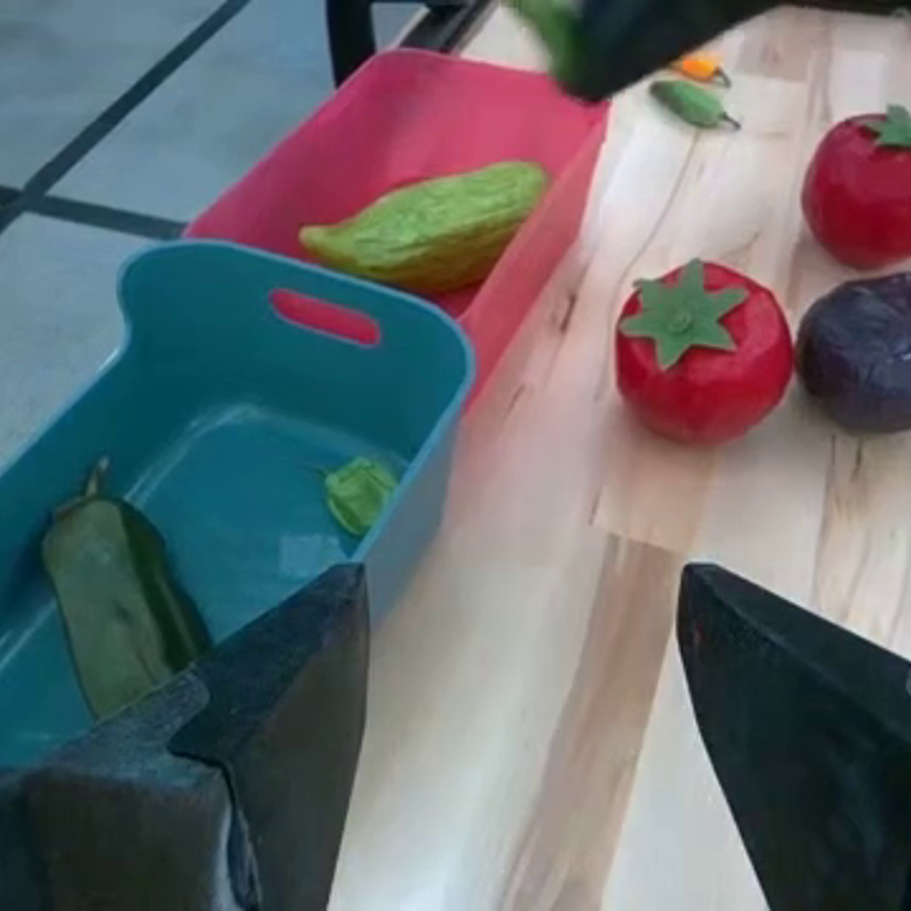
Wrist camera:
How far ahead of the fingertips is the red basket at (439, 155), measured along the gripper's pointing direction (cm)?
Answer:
37.8cm.
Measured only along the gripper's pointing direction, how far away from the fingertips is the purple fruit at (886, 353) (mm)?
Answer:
200mm.
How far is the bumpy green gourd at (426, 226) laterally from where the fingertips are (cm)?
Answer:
Left 2.1cm.
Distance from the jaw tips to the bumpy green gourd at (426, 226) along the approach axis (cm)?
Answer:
28.1cm.
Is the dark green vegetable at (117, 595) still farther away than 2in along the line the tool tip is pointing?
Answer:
Yes.
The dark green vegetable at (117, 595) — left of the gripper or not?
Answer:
Yes.
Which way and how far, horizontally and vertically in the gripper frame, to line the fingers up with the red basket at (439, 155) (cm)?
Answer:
Left 1.7cm, up 6.1cm.
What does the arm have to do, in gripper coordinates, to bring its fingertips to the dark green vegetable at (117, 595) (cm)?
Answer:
Left 11.7cm, down 7.4cm, forward 13.6cm.
